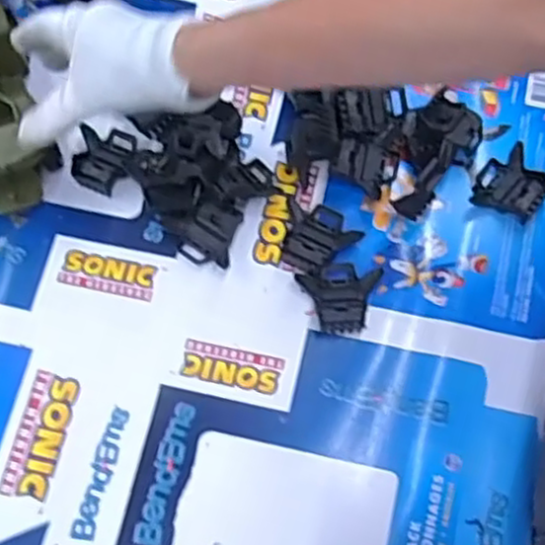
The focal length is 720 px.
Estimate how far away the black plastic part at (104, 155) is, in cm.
60.6
